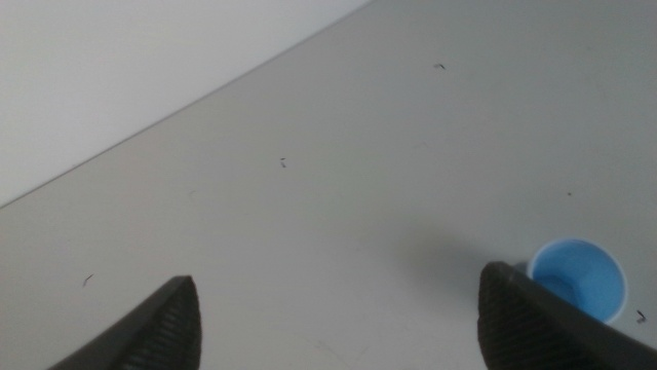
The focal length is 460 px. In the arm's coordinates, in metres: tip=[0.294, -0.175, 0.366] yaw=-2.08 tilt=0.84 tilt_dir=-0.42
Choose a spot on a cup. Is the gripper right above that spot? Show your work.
Cup: at (573, 267)
Going straight down, the gripper lands: below the image
Offset right in the image ≈ 0.175 m
Offset up in the image ≈ 0.089 m
Image right, in the arm's axes = (cos(yaw), sin(yaw)) = (cos(-2.08), sin(-2.08)) = (-0.487, -0.873)
Image up, in the arm's axes = (-sin(yaw), cos(yaw)) = (0.873, -0.487)
Move = offset right * image right + offset up * image up = 0.175 * (-0.487, -0.873) + 0.089 * (0.873, -0.487) = (-0.008, -0.196) m
Goal = tip + move = (0.294, -0.175) + (-0.008, -0.196) = (0.286, -0.371) m
Distance to move = sqrt((-0.008)^2 + (-0.196)^2) = 0.196 m
Lined up (within 0.02 m)? 0.196 >= 0.02, so no
